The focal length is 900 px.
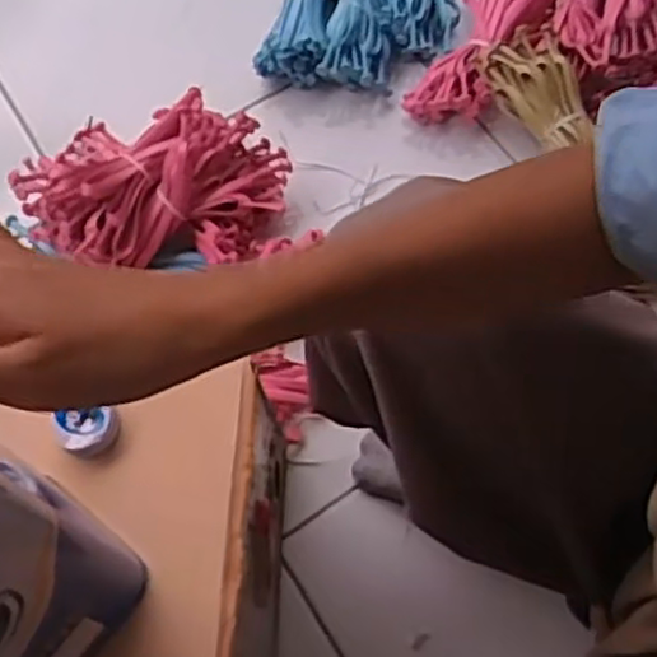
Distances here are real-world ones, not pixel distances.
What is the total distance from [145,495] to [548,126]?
1.655 ft

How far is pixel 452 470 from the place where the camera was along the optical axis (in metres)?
0.47

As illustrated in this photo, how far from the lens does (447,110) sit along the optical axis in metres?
0.87

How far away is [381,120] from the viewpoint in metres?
0.94

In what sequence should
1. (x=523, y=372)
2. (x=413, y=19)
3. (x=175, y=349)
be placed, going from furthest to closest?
1. (x=413, y=19)
2. (x=523, y=372)
3. (x=175, y=349)

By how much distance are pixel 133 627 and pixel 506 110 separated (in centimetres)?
58.4

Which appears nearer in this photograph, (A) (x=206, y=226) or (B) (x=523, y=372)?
(B) (x=523, y=372)

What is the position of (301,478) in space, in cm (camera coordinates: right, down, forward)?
(-2.3, 12.6, 78.6)

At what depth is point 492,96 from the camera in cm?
85.1

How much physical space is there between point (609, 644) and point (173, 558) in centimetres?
24.2

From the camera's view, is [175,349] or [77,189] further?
[77,189]

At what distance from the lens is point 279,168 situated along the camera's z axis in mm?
835

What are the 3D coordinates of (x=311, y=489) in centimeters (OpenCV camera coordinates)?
(-1.4, 13.5, 78.5)

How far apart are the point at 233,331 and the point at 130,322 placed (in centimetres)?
3.6

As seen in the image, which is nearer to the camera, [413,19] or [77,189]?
[77,189]

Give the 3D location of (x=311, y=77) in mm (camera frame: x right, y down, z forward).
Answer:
(-18, -258, 902)

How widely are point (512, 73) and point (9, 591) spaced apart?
648mm

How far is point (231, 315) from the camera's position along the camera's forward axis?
318mm

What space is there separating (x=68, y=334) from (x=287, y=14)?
0.69 meters

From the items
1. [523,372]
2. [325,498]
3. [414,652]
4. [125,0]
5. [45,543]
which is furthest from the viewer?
[125,0]

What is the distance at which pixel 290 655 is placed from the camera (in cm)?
72.1

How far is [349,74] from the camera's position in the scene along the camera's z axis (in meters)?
0.89

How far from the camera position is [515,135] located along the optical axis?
0.90 m
